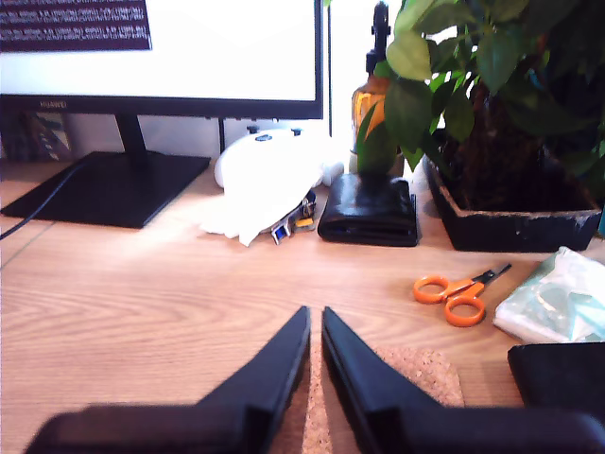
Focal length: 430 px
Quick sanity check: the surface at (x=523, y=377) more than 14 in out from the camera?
Nope.
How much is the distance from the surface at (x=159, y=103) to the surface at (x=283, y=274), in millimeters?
203 mm.
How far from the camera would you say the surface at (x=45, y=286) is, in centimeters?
37.0 cm.
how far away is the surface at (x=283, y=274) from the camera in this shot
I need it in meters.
0.366 m.
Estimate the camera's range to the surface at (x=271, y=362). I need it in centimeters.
9.4 cm.
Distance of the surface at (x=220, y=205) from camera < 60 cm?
Yep.
